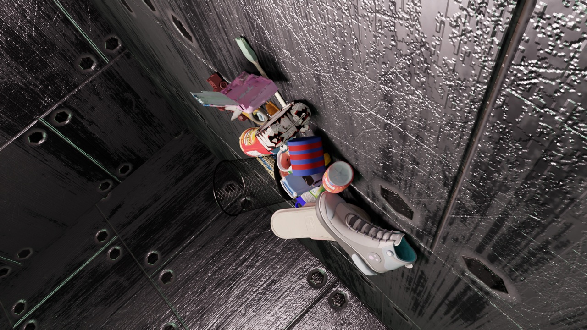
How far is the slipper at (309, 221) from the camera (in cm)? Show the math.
Opposite edges: (270, 225), (370, 221)
Real size parallel to the image plane ≈ 27.1 cm
Apparent size = √((370 − 270)² + (225 − 221)²) = 100 px
Focal length ≈ 420 px
Depth = focal length × real size / apparent size = 420 × 27.1 / 100 = 113.8 cm
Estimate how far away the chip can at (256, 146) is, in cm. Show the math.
Opposite edges: (241, 150), (277, 150)
Real size parallel to the image plane ≈ 10.0 cm
Apparent size = 277 − 241 = 36 px
Depth = focal length × real size / apparent size = 420 × 10.0 / 36 = 116.7 cm
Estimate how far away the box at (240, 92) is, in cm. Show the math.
Opposite edges: (206, 106), (271, 80)
Real size parallel to the image plane ≈ 15.4 cm
Apparent size = √((271 − 206)² + (106 − 80)²) = 70 px
Depth = focal length × real size / apparent size = 420 × 15.4 / 70 = 92.4 cm
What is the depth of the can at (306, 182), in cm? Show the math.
Opposite edges: (286, 191), (324, 170)
Real size parallel to the image plane ≈ 11.5 cm
Apparent size = √((324 − 286)² + (191 − 170)²) = 43 px
Depth = focal length × real size / apparent size = 420 × 11.5 / 43 = 112.3 cm
